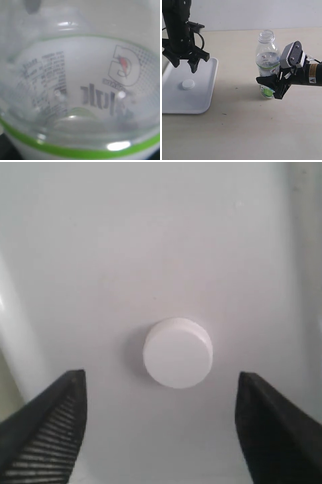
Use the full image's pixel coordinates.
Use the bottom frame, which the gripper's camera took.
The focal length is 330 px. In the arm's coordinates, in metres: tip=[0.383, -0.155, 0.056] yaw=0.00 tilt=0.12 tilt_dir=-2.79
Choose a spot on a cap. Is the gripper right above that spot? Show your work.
Cap: at (178, 352)
Going straight down, the gripper lands at: (177, 320)
Offset right in the picture ≈ 0.001 m
Offset up in the picture ≈ -0.018 m
Picture right, in the arm's axes = (cos(yaw), sin(yaw)) = (cos(0.00), sin(0.00)) = (1.000, 0.000)
Picture up, in the arm's axes = (-sin(yaw), cos(yaw)) = (0.000, 1.000)
Move = offset right * picture right + offset up * picture up = 0.001 * (1.000, 0.000) + (-0.018) * (0.000, 1.000) = (0.001, -0.018) m
Target = tip + move = (0.383, -0.155) + (0.001, -0.018) = (0.384, -0.173) m
Distance to move = sqrt(0.001^2 + (-0.018)^2) = 0.018 m
Lined up (within 0.02 m)? 0.018 < 0.02, so yes
